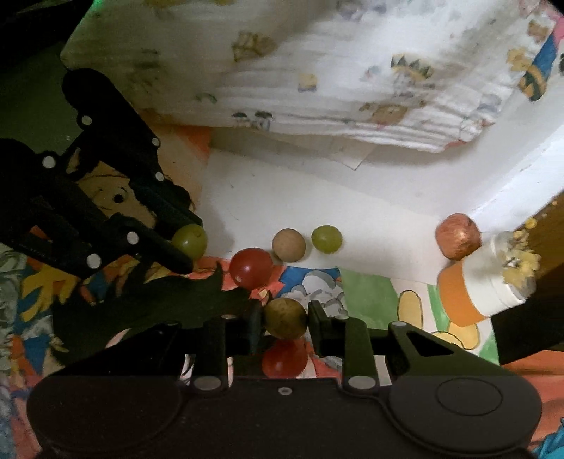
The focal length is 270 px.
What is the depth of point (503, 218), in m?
0.280
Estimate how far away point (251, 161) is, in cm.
26.0
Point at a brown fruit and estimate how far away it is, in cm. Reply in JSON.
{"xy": [284, 317], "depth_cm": 14.2}
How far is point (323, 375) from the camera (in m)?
0.176
